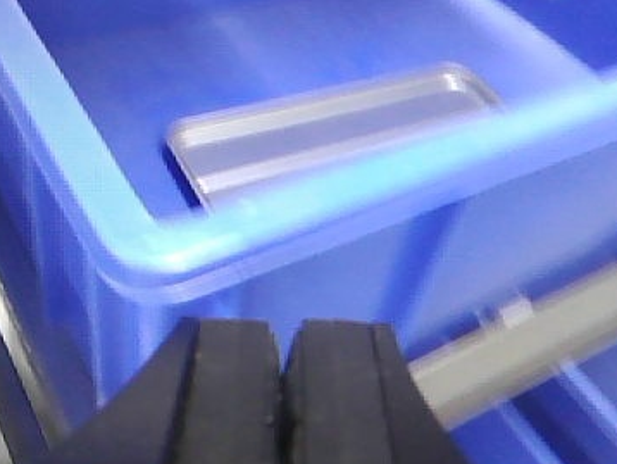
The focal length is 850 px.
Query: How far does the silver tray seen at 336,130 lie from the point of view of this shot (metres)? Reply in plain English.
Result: Its depth is about 0.550 meters.
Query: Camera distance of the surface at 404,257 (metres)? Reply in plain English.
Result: I'd estimate 0.348 meters.
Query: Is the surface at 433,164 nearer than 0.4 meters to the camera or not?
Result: Yes.
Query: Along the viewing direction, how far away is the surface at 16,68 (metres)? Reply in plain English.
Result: 0.285 meters.
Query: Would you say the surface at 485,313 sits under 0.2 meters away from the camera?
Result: No.
